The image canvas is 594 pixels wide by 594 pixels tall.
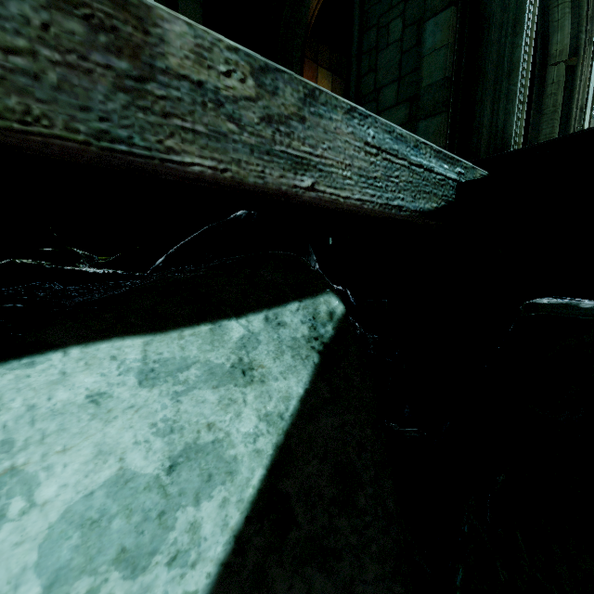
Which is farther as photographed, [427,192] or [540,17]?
[540,17]

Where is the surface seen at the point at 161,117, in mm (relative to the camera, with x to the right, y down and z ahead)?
(-531, -702, 1160)

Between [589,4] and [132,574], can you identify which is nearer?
[132,574]

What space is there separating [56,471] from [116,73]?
4.51ft

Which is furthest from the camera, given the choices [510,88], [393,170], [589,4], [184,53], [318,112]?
[589,4]

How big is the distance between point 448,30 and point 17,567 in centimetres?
546

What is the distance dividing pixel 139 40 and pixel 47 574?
68.5 inches

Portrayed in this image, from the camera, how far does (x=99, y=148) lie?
3.46ft

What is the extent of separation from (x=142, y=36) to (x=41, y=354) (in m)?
1.28

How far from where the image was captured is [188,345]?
4.85 feet

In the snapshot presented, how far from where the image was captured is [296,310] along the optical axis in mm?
1884

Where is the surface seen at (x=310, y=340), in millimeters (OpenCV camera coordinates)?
(80, 257, 1769)

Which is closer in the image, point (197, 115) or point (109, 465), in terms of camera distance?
point (109, 465)

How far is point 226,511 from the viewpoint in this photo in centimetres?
110

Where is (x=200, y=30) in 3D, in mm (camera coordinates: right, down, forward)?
(-395, -1087, 1210)

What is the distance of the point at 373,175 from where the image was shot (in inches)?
76.4

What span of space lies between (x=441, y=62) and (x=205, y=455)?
4.79 meters

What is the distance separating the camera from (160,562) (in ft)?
3.10

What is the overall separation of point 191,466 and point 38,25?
1568 millimetres

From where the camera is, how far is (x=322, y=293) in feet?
6.61

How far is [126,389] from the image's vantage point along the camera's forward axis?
4.02 feet

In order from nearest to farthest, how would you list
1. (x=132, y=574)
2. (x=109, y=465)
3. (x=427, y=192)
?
(x=132, y=574) < (x=109, y=465) < (x=427, y=192)

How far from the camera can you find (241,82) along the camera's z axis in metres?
1.34
